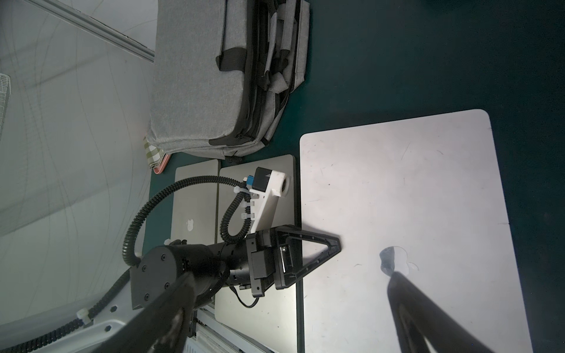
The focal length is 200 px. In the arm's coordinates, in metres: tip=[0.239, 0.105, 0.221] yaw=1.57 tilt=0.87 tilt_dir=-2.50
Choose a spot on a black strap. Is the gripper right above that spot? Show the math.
Black strap: at (230, 60)
Going straight down, the gripper lands at: (376, 243)
Offset right in the image ≈ -0.199 m
Offset up in the image ≈ 0.280 m
Image right, in the arm's axes = (cos(yaw), sin(yaw)) = (cos(1.57), sin(1.57)) = (0.001, 1.000)
Image up, in the arm's axes = (-sin(yaw), cos(yaw)) = (-1.000, 0.001)
Move = offset right × image right + offset up × image up = -0.199 × (0.001, 1.000) + 0.280 × (-1.000, 0.001) = (-0.280, -0.199) m
Goal = tip + move = (0.239, 0.105) + (-0.280, -0.199) = (-0.041, -0.094) m
Distance to move = √((-0.280)² + (-0.199)²) = 0.344 m
Lined up (within 0.02 m)? 0.344 ≥ 0.02, so no
